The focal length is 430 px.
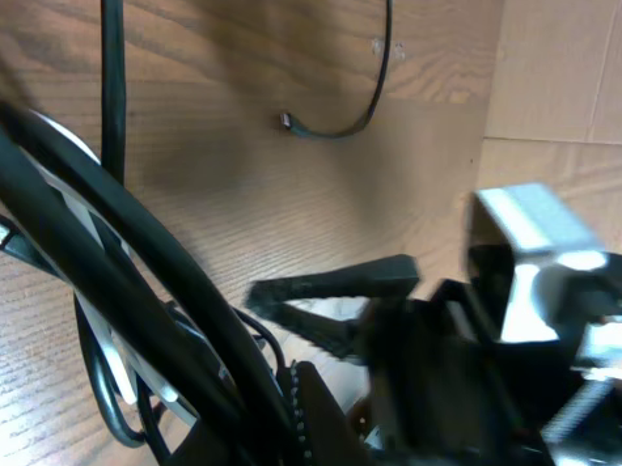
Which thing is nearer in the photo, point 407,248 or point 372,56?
point 372,56

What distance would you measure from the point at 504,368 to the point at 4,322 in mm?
198

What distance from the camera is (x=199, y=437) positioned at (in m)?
0.061

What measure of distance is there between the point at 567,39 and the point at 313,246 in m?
0.681

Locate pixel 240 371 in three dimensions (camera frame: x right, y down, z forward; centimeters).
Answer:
(-1.3, 2.6, 7.8)

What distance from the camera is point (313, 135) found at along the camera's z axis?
338mm

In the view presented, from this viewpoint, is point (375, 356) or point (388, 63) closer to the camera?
point (375, 356)

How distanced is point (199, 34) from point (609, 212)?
32.45 inches

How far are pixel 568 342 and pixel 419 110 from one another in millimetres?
438

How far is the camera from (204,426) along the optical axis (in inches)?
2.52

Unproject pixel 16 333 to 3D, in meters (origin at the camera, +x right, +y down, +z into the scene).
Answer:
(-0.124, 0.042, 0.168)

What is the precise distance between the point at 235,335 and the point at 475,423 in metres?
0.105

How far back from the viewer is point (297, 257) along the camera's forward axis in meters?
0.354

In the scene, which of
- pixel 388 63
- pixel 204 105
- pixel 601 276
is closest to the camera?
pixel 601 276

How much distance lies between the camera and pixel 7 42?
0.478 ft

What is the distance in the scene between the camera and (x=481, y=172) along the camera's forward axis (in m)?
0.896

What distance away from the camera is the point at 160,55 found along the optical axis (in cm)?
20.4

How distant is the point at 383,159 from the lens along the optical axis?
0.466 meters

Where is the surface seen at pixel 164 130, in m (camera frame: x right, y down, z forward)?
(-0.076, -0.053, 0.214)

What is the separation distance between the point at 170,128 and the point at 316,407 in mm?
185

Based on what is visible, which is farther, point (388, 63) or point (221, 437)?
point (388, 63)

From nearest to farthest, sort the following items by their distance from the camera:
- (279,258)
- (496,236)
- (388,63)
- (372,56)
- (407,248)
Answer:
(496,236) < (279,258) < (372,56) < (388,63) < (407,248)

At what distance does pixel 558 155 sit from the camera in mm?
817
